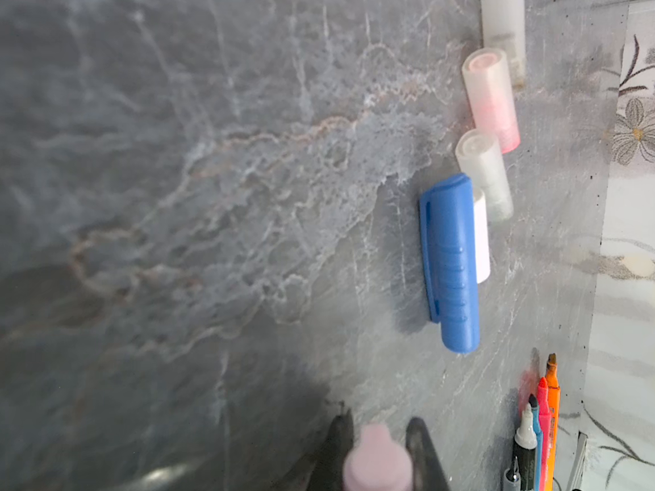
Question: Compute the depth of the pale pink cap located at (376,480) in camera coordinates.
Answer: In this image, the depth of the pale pink cap located at (376,480) is roughly 2.8 inches.

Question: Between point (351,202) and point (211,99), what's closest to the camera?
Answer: Between point (211,99) and point (351,202), the nearer to the camera turns out to be point (211,99).

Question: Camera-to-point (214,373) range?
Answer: The estimated depth of point (214,373) from the camera is 2.9 inches.

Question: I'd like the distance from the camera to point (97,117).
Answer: Point (97,117) sits 2.1 inches from the camera.

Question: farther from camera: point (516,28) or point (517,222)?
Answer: Seen from the camera, of point (516,28) and point (517,222) the further one is point (517,222).

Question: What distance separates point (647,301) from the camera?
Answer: Relative to the camera, point (647,301) sits at a depth of 22.6 inches.

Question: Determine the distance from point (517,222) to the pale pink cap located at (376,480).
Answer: A string stretched from point (517,222) to the pale pink cap located at (376,480) would measure 6.6 inches.

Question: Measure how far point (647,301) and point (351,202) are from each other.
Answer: The real-world distance between point (647,301) and point (351,202) is approximately 28.3 inches.

